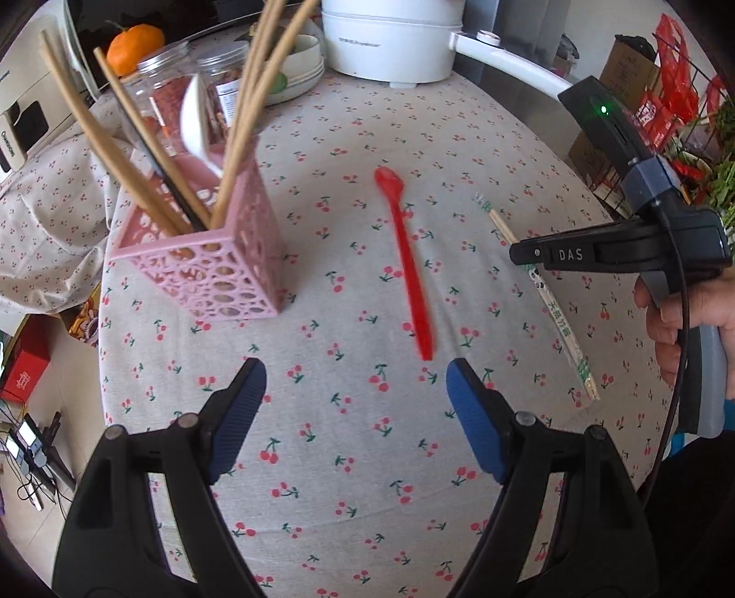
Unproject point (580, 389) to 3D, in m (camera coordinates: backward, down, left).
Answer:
(-0.162, 0.081, -0.181)

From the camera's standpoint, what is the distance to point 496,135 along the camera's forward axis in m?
0.304

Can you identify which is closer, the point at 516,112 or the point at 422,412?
the point at 422,412

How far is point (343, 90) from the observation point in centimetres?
33.9

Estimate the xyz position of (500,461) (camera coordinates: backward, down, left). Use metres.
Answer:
(-0.060, 0.048, -0.040)

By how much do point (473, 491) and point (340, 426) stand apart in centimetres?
10.2

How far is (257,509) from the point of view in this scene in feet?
0.438

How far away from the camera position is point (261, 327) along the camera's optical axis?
191 mm

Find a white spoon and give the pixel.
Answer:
[196, 119]

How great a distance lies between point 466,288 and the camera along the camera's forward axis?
0.204m

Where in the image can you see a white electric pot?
(392,37)

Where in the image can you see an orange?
(132, 45)

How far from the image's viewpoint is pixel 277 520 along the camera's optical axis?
131mm

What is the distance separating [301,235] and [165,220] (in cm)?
11.4

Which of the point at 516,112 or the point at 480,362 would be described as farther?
the point at 516,112

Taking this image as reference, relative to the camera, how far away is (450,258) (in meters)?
0.216

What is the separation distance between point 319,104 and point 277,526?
1.452 feet

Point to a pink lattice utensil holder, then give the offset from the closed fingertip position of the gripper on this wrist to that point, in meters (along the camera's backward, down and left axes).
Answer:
(206, 259), offset (0.008, -0.049, 0.071)

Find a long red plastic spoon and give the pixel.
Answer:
(407,261)

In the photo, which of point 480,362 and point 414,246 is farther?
point 414,246

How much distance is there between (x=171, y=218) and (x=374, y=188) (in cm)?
17.7

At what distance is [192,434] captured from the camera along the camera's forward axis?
6.4 centimetres
